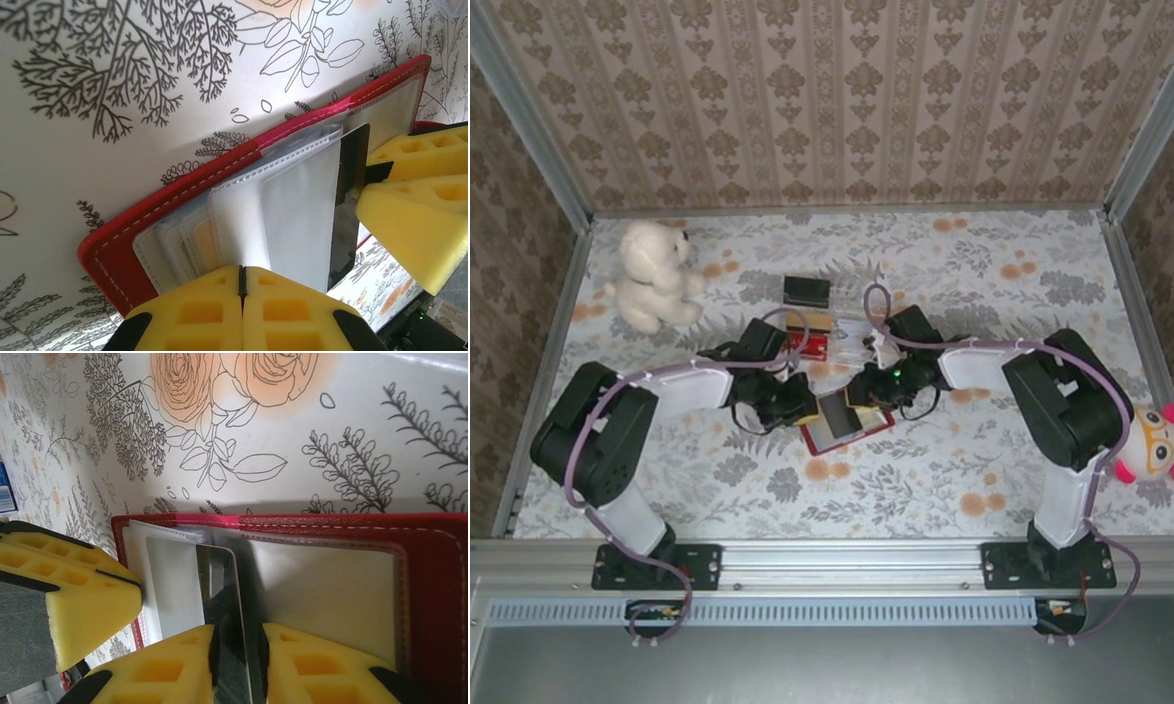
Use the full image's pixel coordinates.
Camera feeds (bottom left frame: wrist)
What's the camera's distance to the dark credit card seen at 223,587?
97 millimetres

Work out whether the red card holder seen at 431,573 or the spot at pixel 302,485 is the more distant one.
the spot at pixel 302,485

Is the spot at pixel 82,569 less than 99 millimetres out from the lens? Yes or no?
no

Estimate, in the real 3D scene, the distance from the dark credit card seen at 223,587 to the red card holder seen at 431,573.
60 millimetres

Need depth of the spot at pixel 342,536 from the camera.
68 millimetres

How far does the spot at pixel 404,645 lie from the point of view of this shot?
63 millimetres

